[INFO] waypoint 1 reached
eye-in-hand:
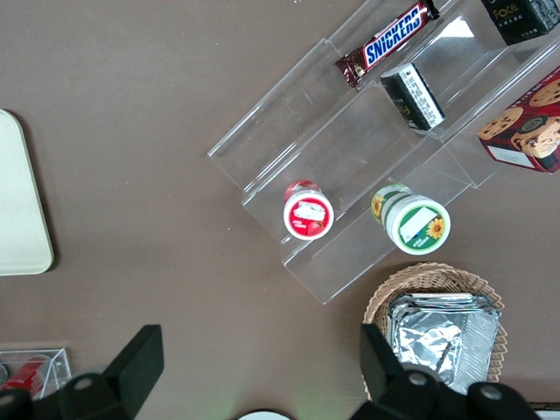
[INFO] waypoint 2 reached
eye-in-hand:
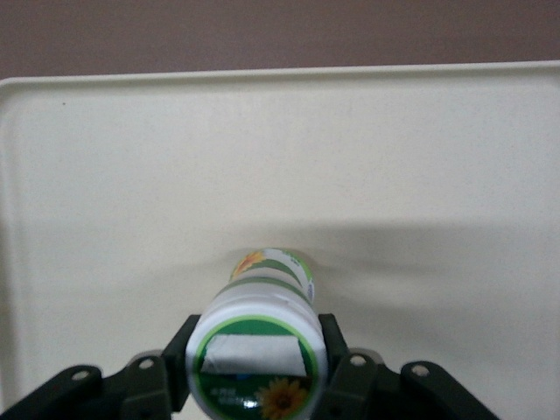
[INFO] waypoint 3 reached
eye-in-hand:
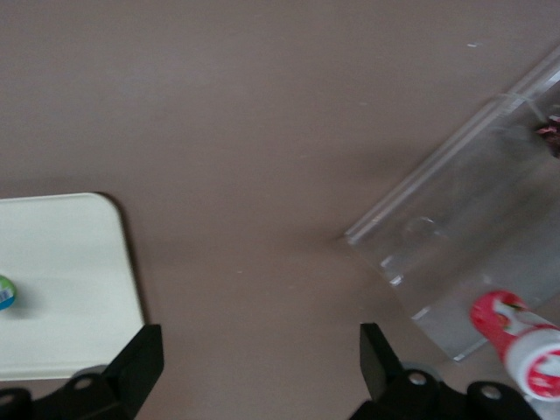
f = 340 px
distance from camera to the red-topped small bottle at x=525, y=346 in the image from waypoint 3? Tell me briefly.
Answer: Its depth is about 261 mm.
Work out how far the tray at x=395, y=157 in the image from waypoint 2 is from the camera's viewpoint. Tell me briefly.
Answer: Looks like 208 mm.
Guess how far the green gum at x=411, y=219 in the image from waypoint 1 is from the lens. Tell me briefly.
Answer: About 309 mm.
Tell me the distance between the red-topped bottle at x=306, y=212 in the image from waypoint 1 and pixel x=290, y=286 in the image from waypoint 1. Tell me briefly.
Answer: roughly 252 mm
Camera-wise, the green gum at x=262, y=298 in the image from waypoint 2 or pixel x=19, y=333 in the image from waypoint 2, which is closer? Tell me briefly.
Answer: That would be the green gum at x=262, y=298 in the image from waypoint 2.
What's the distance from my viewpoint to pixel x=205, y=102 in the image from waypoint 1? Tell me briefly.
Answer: Close to 499 mm.
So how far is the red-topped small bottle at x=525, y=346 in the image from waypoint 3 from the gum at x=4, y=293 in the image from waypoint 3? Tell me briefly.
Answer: Roughly 586 mm in a straight line.
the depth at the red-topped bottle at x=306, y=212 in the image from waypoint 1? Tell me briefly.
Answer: It's roughly 369 mm from the lens.
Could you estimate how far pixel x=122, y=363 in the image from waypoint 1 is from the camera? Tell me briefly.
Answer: That's 108 mm.
